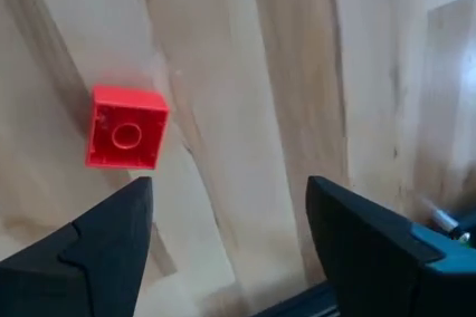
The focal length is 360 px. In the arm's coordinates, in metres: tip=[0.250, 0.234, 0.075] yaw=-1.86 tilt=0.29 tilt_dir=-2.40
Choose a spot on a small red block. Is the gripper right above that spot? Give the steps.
Small red block: at (131, 111)
Where the gripper would land: (180, 87)
Error right in the picture ≈ -0.026 m
Error up in the picture ≈ 0.001 m
Picture right, in the arm's axes = (cos(yaw), sin(yaw)) = (cos(-1.86), sin(-1.86)) = (-0.285, -0.958)
Picture up, in the arm's axes = (-sin(yaw), cos(yaw)) = (0.958, -0.285)
Move = error right × picture right + error up × picture up = -0.026 × (-0.285, -0.958) + 0.001 × (0.958, -0.285) = (0.008, 0.025) m
New position = tip + move = (0.250, 0.234) + (0.008, 0.025) = (0.258, 0.259) m
Length of the move = √(0.008² + 0.025²) = 0.026 m
Lined up (within 0.02 m)? 0.026 ≥ 0.02, so no
